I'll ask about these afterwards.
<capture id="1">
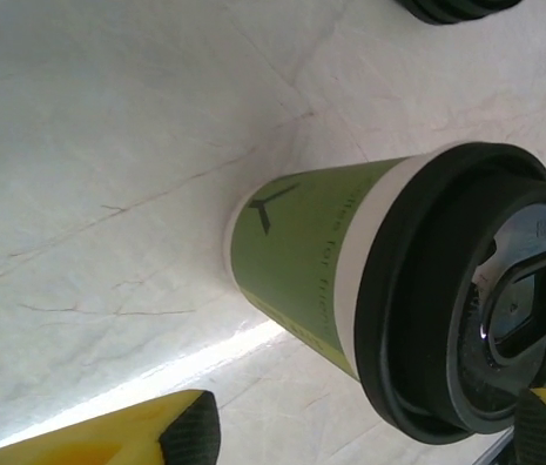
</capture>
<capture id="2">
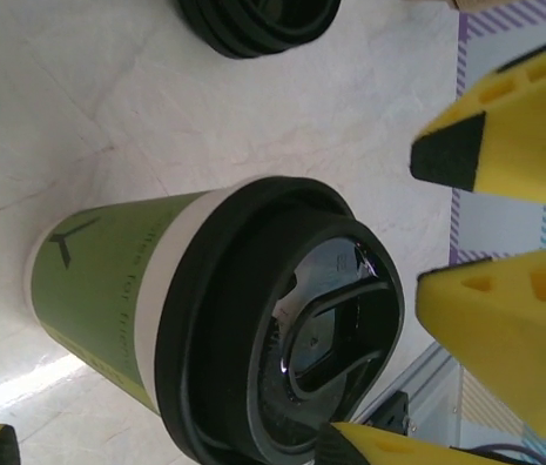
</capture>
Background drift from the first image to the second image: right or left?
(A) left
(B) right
A
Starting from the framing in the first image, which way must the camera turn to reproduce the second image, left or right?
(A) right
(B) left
A
